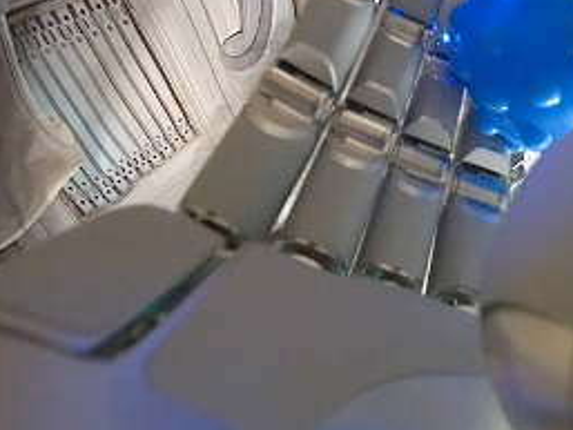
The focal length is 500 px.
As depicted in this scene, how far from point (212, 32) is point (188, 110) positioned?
83mm

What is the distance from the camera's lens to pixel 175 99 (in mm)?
555

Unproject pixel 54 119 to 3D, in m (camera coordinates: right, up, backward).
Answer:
(-0.200, 0.084, -0.528)

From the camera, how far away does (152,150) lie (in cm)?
57.8

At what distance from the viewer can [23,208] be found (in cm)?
57.2

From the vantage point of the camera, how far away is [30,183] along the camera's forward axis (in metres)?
0.557

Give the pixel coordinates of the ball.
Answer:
(531,5)

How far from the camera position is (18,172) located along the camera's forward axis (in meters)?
0.555

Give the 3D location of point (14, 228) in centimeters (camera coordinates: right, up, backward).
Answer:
(-25.0, -0.7, -58.5)

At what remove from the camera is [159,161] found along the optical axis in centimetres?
58.9

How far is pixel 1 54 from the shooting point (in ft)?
1.690

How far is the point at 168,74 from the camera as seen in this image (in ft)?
1.764
